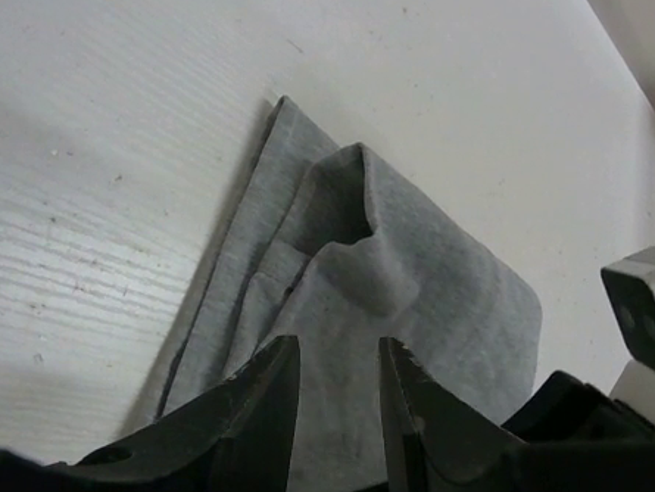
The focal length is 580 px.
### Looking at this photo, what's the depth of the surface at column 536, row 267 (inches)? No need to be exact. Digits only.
17

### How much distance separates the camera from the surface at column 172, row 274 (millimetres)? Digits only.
223

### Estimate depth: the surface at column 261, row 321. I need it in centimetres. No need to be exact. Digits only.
24

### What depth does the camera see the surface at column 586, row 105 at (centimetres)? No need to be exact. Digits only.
53

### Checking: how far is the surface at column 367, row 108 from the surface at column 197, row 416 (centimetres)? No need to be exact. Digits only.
25

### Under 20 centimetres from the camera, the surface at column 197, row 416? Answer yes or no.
Yes.

